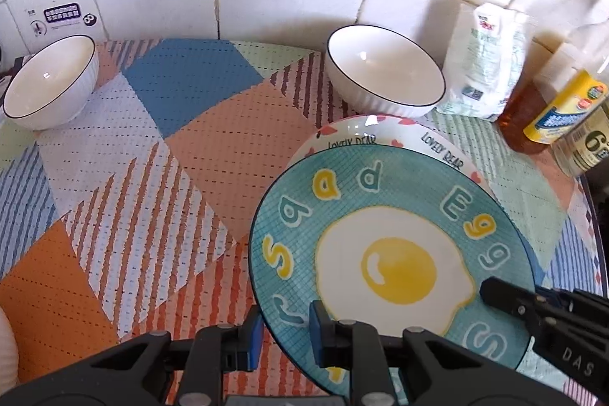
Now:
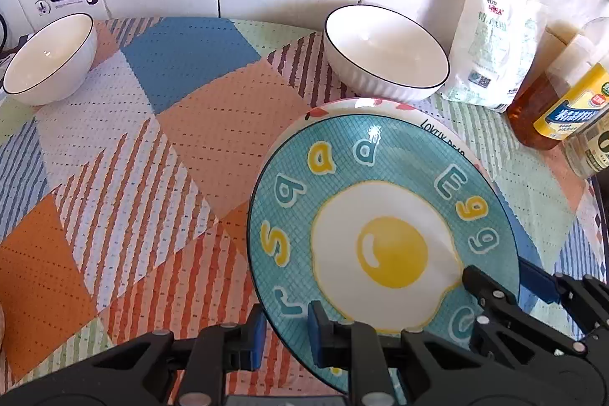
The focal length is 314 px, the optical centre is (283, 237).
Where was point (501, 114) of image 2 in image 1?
[492, 123]
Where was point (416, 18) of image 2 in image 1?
[410, 35]
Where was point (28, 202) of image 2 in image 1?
[36, 229]
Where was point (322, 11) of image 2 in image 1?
[320, 32]
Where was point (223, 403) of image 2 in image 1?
on the gripper
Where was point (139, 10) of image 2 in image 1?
[137, 32]
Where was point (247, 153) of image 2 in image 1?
[259, 174]
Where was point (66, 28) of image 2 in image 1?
[67, 50]
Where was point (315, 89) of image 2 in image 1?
[319, 109]
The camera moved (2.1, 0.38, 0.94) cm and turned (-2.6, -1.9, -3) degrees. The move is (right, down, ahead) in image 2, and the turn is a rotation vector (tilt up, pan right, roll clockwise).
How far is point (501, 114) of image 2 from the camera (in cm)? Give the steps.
Same point in image 1: (492, 123)
Lens distortion: too large to triangulate
Estimated depth ≈ 30.1 cm
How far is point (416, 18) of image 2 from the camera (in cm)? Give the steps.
Same point in image 1: (410, 35)
Lens distortion: too large to triangulate
Estimated depth ≈ 25.2 cm
